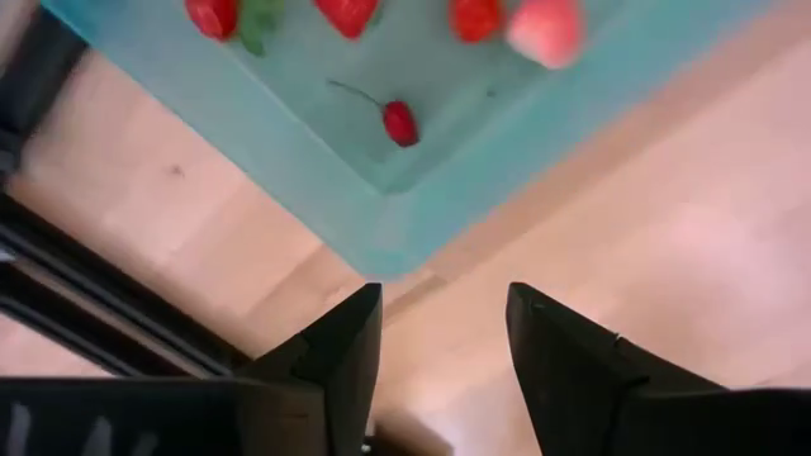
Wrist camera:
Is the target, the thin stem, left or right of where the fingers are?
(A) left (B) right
(A)

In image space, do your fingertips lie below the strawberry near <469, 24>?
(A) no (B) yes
(B)

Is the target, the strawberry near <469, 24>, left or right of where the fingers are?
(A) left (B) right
(B)

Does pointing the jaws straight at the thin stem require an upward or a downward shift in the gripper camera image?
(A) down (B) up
(B)

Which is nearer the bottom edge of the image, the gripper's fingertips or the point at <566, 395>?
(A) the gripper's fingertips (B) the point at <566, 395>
(B)

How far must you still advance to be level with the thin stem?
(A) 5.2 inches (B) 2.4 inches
(A)

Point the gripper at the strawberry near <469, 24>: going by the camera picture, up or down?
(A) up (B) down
(A)

